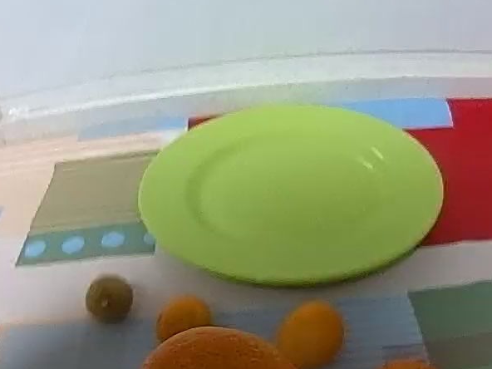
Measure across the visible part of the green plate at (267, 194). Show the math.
Real span ≈ 21.5 cm
Edges: (139, 195), (442, 195)
Span in the image = 442 - 139 = 303 px
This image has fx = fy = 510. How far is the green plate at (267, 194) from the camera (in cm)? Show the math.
Depth = focal length × real span / span in the image = 510 × 21.5 / 303 = 36.2 cm
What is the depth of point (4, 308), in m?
0.33
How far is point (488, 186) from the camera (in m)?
0.36
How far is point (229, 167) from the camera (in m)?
0.40
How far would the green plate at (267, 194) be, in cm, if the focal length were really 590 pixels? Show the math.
Depth = focal length × real span / span in the image = 590 × 21.5 / 303 = 41.9 cm
